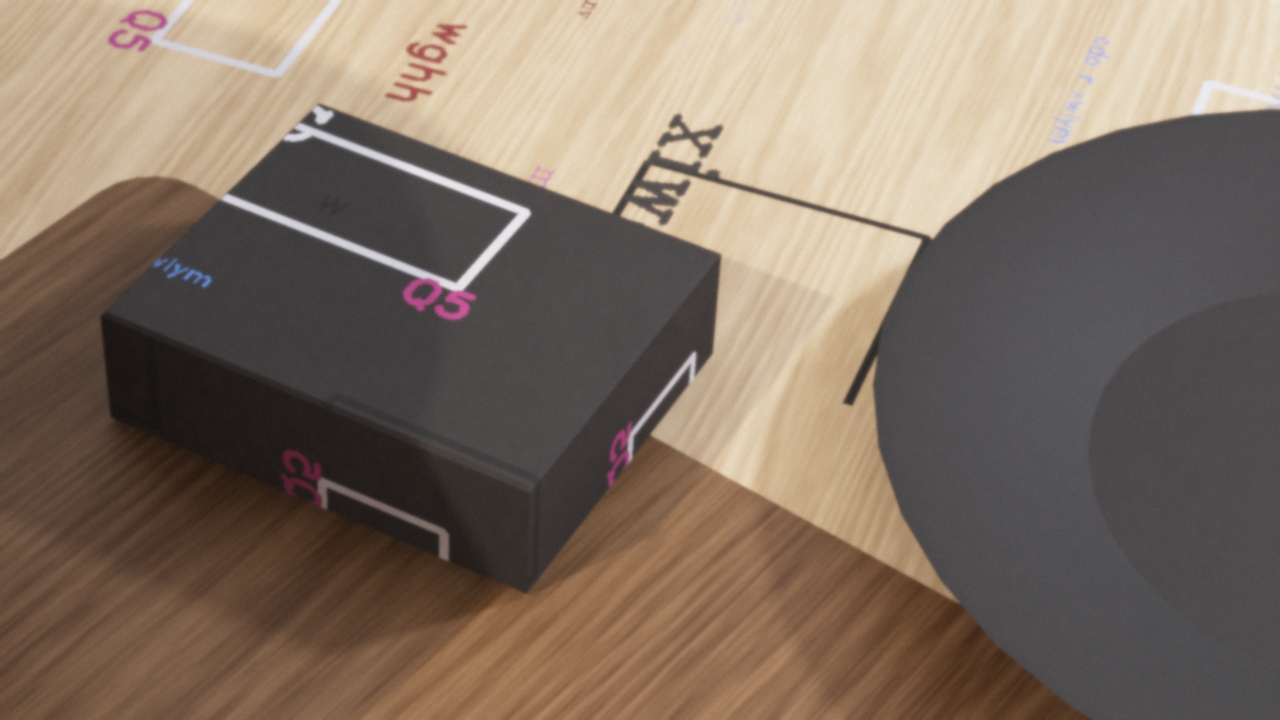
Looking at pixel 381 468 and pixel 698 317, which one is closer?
pixel 381 468

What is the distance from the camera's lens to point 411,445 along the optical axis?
51.3 centimetres

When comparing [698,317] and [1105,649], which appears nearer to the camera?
[1105,649]

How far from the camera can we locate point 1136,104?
0.638 m

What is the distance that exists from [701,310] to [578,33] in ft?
0.374

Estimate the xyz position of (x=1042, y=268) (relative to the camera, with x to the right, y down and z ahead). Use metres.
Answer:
(0.078, -0.018, 0.576)

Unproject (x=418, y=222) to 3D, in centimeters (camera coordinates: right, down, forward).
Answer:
(-4.1, -2.6, 55.5)

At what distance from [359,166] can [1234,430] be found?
17.2cm

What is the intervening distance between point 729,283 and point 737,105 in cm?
5.8

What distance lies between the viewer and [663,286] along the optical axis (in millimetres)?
545

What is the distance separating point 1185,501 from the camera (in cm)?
54.3

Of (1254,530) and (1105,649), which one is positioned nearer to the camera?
(1105,649)

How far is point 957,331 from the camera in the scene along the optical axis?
558mm

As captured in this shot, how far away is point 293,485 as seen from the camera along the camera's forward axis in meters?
0.536

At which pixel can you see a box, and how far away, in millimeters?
[414,342], 531 millimeters

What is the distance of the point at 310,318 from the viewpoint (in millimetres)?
534

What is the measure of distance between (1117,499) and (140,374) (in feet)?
0.586

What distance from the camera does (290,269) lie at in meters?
0.544
